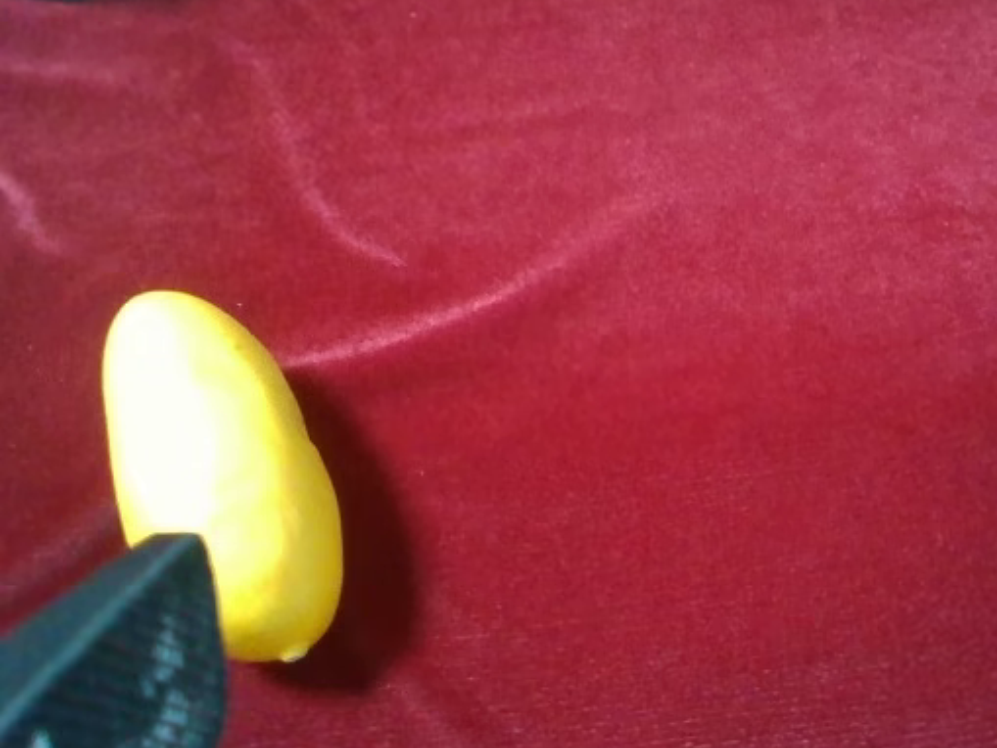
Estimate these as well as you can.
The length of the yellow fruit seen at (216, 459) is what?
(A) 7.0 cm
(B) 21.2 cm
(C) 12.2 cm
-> (C) 12.2 cm
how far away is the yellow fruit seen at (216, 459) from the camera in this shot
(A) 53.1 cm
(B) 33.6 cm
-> (B) 33.6 cm
